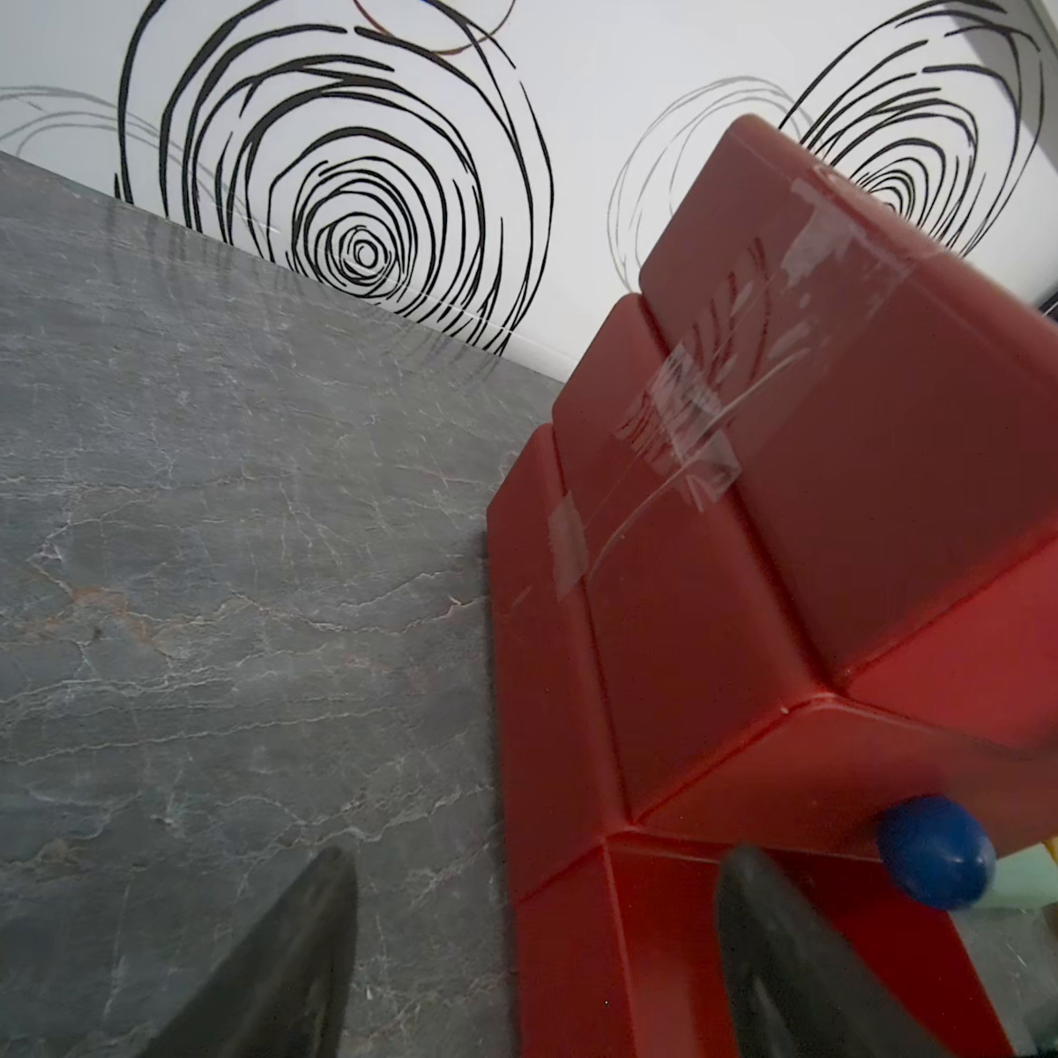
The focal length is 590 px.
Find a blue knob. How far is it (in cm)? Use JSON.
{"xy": [931, 839], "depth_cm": 17.6}
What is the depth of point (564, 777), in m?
0.206
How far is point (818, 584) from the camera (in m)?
0.140
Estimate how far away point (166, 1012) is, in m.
0.156
